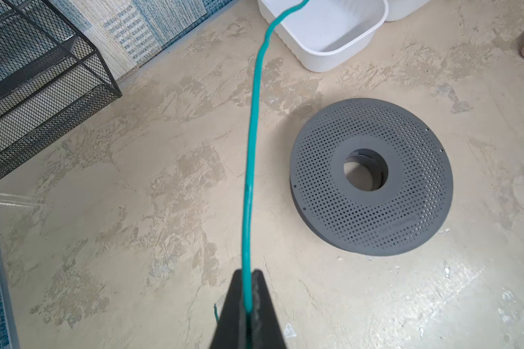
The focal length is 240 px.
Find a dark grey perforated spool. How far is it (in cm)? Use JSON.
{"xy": [379, 222], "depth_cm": 28.8}
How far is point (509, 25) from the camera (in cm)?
41.3
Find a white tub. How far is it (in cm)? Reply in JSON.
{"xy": [328, 31], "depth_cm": 46.9}
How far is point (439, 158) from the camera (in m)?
0.300
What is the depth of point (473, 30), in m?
0.421
